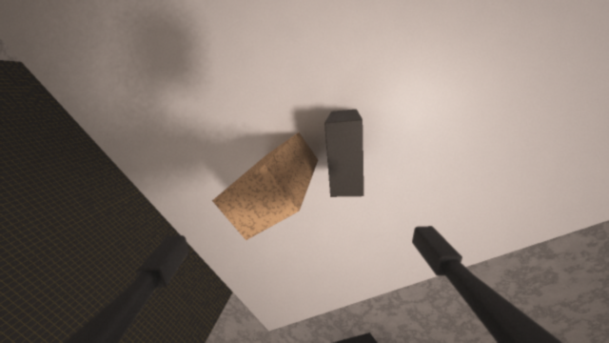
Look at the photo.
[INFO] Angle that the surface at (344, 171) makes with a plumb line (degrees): 90 degrees
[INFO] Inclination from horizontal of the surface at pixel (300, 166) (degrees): 90 degrees
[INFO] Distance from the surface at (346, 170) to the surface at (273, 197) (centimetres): 7 cm
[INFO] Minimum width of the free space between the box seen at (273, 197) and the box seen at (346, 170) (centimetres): 2 cm
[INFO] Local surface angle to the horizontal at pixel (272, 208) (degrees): 0 degrees
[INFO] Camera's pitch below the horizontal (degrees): 67 degrees
